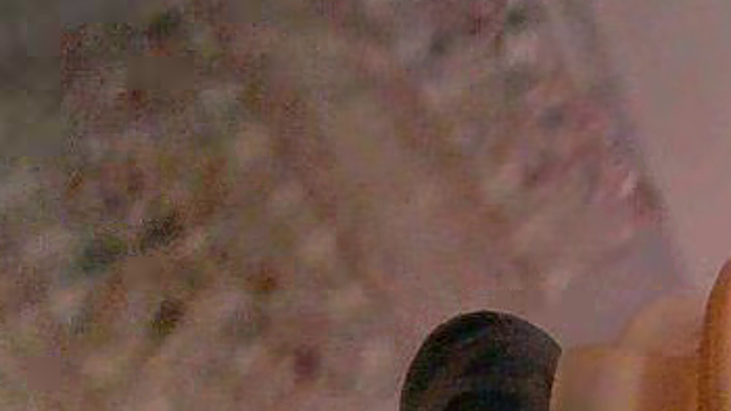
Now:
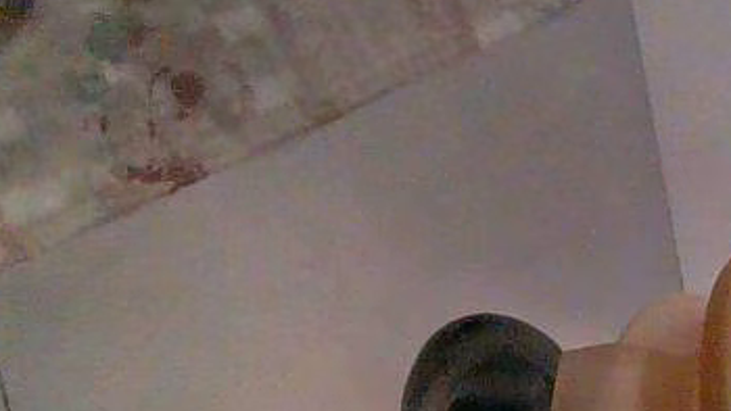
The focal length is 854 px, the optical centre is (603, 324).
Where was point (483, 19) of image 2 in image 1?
[548, 273]
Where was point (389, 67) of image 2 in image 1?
hidden
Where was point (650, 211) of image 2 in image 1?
out of view
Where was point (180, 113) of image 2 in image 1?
[300, 382]
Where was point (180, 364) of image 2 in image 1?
out of view
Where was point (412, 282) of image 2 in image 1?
out of view
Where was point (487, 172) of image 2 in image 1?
hidden
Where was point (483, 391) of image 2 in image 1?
on the gripper
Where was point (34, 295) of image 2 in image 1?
out of view
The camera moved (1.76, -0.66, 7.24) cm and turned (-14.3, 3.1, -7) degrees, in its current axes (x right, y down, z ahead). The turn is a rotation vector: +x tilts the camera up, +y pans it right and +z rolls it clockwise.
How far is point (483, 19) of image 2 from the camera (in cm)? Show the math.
Match in image 1: (548, 273)
Lens distortion: small
Without the rotation = (548, 273) rotated by (14.3, -3.1, 7) degrees = (518, 41)
Parallax in x = 518 - 483 = 35 px
Pixels from centre = 518 - 603 = -85 px
Depth = (focal length * move right - pixels from centre * move ahead) / parallax = (854 * 1.76 - (-85) * 7.24) / 35 = (1503.04 - (-615.4)) / 35 = 2118.44 / 35 = 60.5 cm
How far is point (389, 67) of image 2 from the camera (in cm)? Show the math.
Match in image 1: hidden, so can't triangulate
Depth: about 59.3 cm
